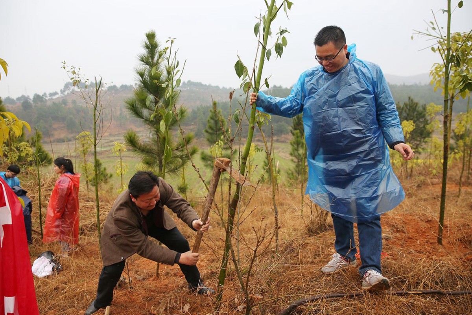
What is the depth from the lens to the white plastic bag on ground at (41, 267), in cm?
351.1
